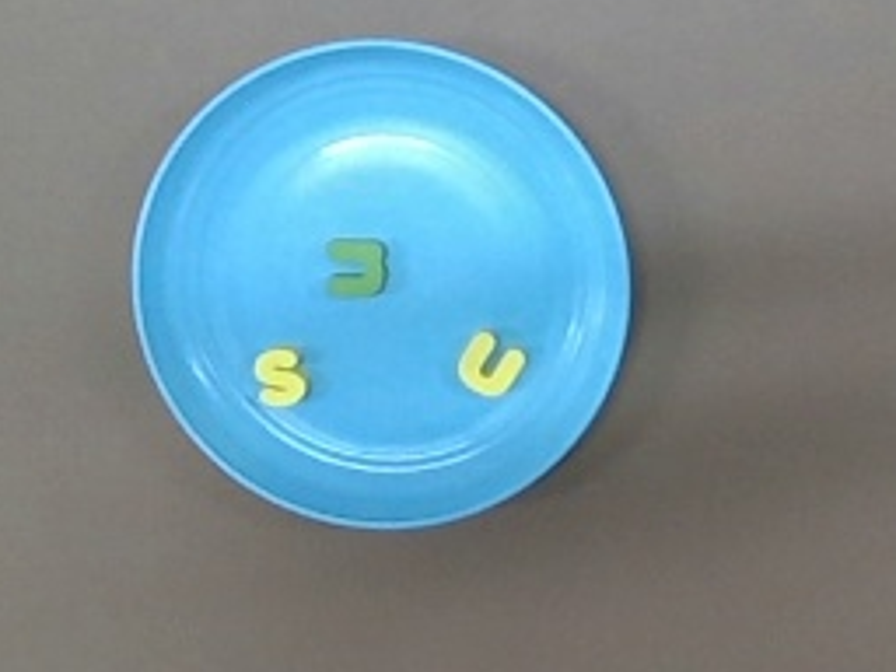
- What's the blue plate's width, in millimetres?
- Somewhere near 197 mm.
